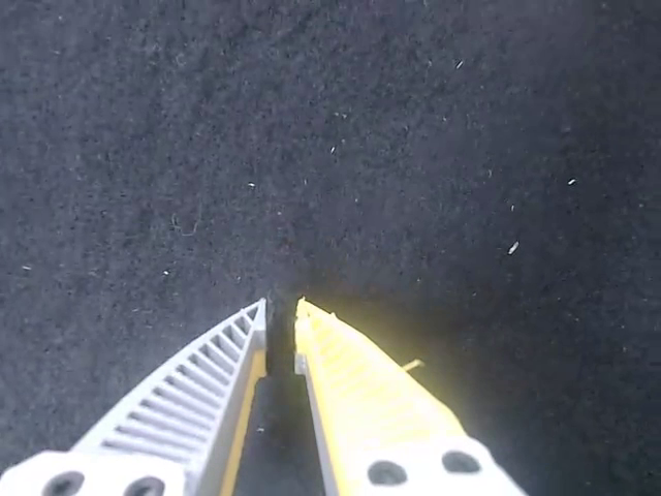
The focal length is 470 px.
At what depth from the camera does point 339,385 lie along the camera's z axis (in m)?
0.09

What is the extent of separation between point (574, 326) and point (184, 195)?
119 mm

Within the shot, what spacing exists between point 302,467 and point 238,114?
0.340 ft

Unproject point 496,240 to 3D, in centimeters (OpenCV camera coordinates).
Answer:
(5.2, 0.0, 13.8)

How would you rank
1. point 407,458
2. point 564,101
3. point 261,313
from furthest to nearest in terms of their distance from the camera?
point 564,101 > point 261,313 > point 407,458

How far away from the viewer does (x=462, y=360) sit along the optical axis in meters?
0.14

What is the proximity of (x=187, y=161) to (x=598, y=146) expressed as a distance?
12.1 centimetres

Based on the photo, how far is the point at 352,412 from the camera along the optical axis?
0.284 feet

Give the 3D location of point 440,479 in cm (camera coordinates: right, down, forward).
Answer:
(1.8, 3.6, 7.0)

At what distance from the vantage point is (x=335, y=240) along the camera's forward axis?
13.7 centimetres

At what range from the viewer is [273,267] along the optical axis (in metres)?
0.14

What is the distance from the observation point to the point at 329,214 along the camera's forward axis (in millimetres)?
138

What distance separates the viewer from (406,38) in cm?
14.2

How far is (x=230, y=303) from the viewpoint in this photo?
0.447 ft

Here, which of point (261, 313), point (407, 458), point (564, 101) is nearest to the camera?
point (407, 458)

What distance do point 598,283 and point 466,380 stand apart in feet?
0.16

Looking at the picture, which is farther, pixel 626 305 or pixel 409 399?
pixel 626 305

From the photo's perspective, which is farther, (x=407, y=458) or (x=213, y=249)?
(x=213, y=249)

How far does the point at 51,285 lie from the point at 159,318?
0.03 meters

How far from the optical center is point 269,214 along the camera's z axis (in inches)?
5.43

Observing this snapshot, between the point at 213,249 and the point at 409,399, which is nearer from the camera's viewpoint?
the point at 409,399

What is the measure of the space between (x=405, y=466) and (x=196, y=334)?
8.0cm

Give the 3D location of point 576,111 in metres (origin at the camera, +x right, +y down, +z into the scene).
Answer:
(0.076, -0.039, 0.139)
